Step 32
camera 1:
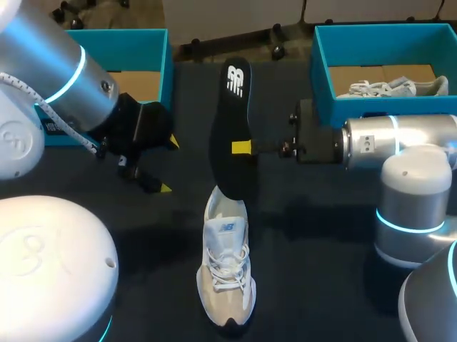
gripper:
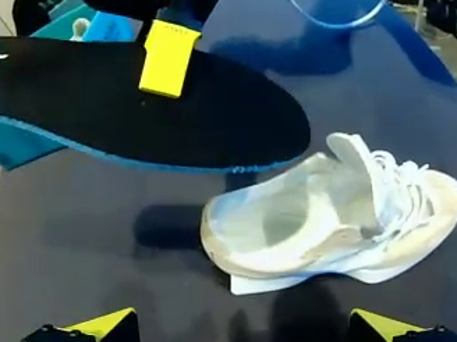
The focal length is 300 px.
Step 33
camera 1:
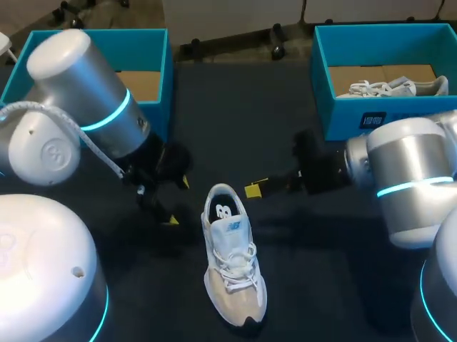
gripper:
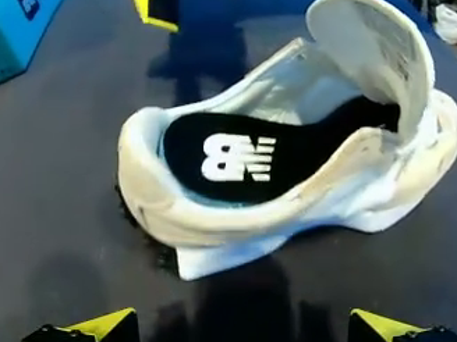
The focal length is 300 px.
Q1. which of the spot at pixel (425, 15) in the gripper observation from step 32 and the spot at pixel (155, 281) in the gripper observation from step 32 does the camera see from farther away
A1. The spot at pixel (425, 15) in the gripper observation from step 32.

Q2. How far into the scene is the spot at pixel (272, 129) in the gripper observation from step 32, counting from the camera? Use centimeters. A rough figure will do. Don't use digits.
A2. Sixteen centimetres.

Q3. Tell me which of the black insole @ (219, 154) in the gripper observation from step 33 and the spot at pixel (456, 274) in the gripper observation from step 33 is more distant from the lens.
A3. The spot at pixel (456, 274) in the gripper observation from step 33.

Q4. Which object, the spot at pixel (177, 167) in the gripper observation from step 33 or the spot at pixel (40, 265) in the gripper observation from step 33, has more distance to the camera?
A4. The spot at pixel (40, 265) in the gripper observation from step 33.

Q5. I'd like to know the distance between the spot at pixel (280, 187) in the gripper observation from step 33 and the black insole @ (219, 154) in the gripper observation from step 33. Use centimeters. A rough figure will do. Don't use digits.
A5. Four centimetres.

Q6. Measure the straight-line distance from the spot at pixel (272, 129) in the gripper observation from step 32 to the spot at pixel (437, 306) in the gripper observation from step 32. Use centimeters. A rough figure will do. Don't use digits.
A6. Twenty-eight centimetres.

